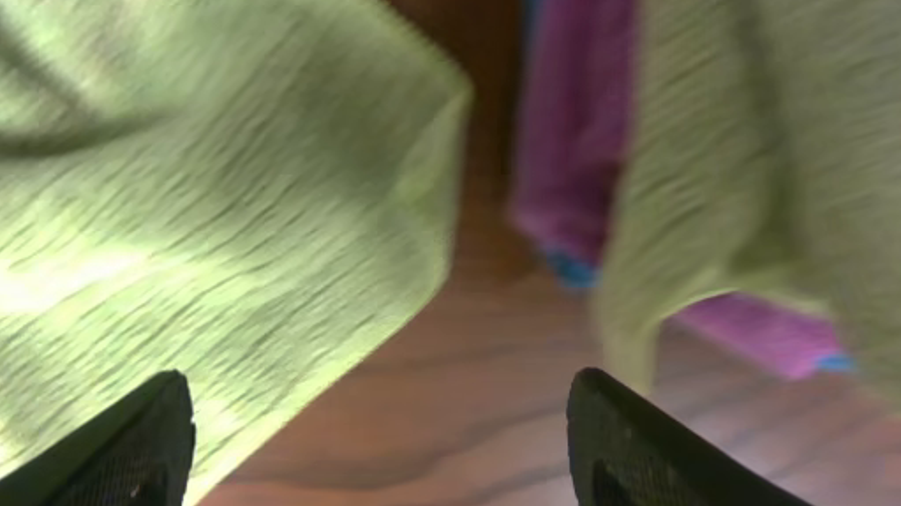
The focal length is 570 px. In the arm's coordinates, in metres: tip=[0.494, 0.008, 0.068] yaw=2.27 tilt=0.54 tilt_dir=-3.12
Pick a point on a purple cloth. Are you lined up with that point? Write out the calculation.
Purple cloth: at (575, 119)
Going straight down, the gripper lands at: (282, 323)
Error right in the image ≈ 0.082 m
Error up in the image ≈ 0.060 m
Image right, in the arm's axes = (cos(yaw), sin(yaw)) = (cos(2.27), sin(2.27)) = (-0.644, 0.765)
Image up, in the arm's axes = (-sin(yaw), cos(yaw)) = (-0.765, -0.644)
Move = error right × image right + error up × image up = 0.082 × (-0.644, 0.765) + 0.060 × (-0.765, -0.644) = (-0.099, 0.024) m
Target = tip + move = (0.494, 0.008) + (-0.099, 0.024) = (0.395, 0.032) m
Length of the move = √((-0.099)² + 0.024²) = 0.102 m
Lined up (within 0.02 m)? 0.102 ≥ 0.02, so no
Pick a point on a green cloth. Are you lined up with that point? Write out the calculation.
Green cloth: at (140, 115)
Going straight down, the gripper lands at: (282, 323)
Error right in the image ≈ -0.038 m
Error up in the image ≈ 0.058 m
Image right, in the arm's axes = (cos(yaw), sin(yaw)) = (cos(2.27), sin(2.27)) = (-0.644, 0.765)
Image up, in the arm's axes = (-sin(yaw), cos(yaw)) = (-0.765, -0.644)
Move = error right × image right + error up × image up = -0.038 × (-0.644, 0.765) + 0.058 × (-0.765, -0.644) = (-0.020, -0.066) m
Target = tip + move = (0.494, 0.008) + (-0.020, -0.066) = (0.474, -0.058) m
Length of the move = √((-0.020)² + (-0.066)²) = 0.069 m
Lined up (within 0.02 m)? 0.069 ≥ 0.02, so no
